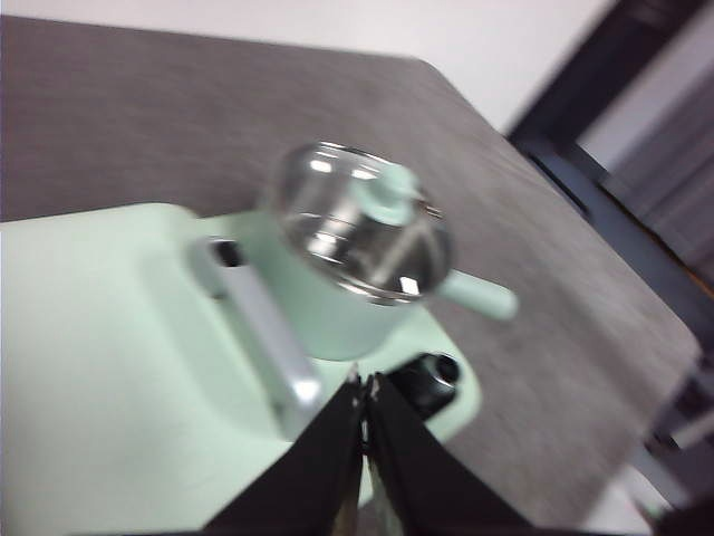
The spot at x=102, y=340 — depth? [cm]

29.4 cm.

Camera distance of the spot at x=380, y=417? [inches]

3.8 in.

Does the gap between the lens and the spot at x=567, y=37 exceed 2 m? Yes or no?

No.

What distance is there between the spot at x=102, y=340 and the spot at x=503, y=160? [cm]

81.2 cm.

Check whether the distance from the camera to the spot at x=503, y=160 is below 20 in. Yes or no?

No.

